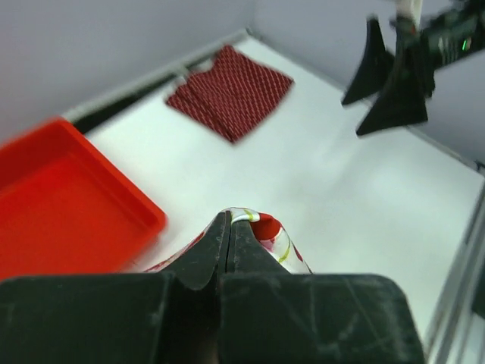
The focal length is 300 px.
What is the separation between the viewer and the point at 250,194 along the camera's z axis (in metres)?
0.552

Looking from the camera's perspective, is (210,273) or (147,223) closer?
(210,273)

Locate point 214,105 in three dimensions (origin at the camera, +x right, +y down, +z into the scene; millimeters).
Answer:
(-65, -172, 634)

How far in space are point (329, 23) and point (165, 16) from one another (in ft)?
1.319

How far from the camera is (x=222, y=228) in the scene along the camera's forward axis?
117mm

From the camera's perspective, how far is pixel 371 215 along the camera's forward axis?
0.568 m

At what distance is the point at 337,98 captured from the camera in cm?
73.1

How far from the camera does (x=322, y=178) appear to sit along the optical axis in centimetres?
59.6

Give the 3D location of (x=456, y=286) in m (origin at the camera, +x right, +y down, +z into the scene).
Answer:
(0.375, 0.177, 0.521)

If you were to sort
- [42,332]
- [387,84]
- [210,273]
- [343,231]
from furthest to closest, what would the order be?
1. [343,231]
2. [387,84]
3. [210,273]
4. [42,332]

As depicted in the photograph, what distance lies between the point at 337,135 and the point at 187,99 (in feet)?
1.113

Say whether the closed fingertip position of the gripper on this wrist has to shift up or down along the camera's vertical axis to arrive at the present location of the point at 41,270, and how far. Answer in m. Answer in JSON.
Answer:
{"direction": "down", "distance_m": 0.109}

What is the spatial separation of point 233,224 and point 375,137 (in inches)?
25.56

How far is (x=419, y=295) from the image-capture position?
50.3 cm

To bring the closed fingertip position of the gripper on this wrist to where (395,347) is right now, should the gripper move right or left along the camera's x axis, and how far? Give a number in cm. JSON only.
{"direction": "right", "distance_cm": 2.1}

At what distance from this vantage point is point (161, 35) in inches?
27.20

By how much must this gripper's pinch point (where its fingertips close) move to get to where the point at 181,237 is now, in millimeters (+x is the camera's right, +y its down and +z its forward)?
(-99, 69, 343)

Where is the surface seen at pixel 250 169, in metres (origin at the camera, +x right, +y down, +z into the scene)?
(0.011, -0.031, 0.581)

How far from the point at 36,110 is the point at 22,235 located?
0.852 ft

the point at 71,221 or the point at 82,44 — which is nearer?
the point at 71,221

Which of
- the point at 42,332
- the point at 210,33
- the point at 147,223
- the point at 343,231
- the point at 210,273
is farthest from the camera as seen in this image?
the point at 210,33

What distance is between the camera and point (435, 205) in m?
0.605

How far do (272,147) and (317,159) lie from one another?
97 mm

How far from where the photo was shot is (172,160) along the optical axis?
568 mm

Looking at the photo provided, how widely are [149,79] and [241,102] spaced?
8.74 inches

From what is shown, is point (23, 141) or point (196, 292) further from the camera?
point (23, 141)

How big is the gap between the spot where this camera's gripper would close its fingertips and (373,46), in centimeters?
36.6
